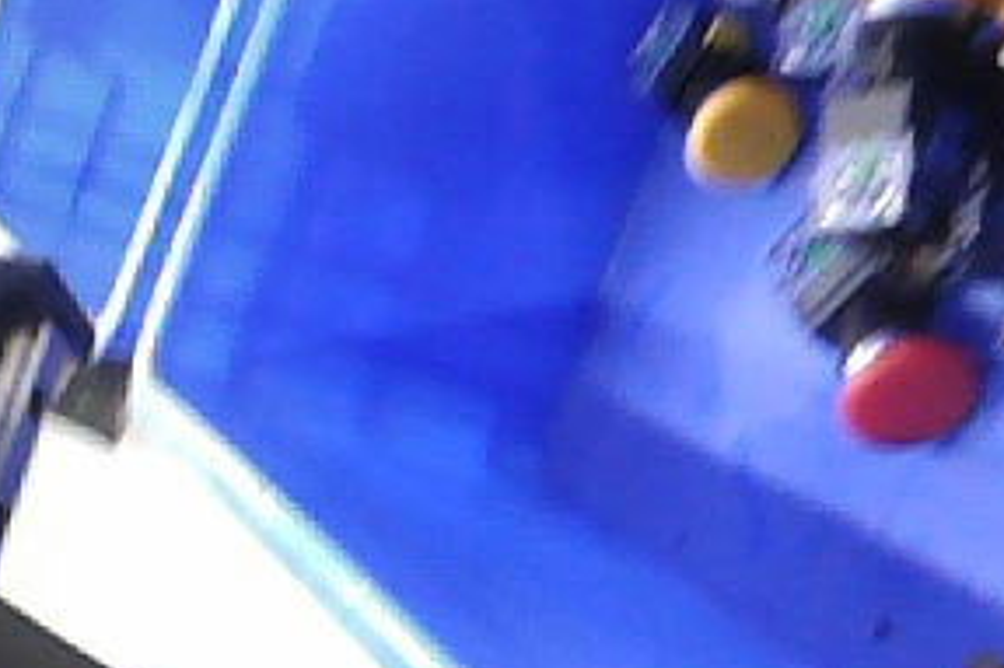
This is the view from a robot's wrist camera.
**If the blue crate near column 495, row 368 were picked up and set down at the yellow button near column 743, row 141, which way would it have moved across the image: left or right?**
right

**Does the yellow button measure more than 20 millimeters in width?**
yes

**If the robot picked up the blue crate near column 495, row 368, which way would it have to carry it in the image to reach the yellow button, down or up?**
up

